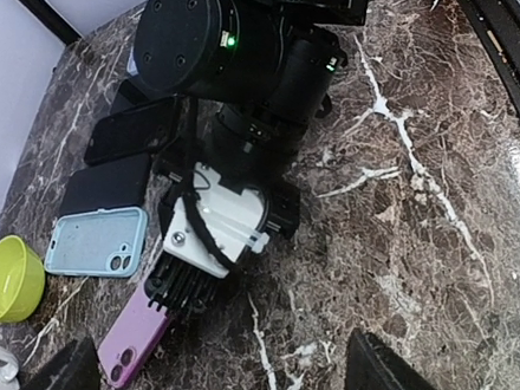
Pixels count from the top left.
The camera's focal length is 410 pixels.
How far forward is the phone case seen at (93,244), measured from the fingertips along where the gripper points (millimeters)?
287mm
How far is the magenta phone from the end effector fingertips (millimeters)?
271mm
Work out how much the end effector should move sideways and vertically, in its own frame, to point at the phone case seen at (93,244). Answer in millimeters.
139mm left, then 191mm down
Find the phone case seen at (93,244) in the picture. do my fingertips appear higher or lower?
lower
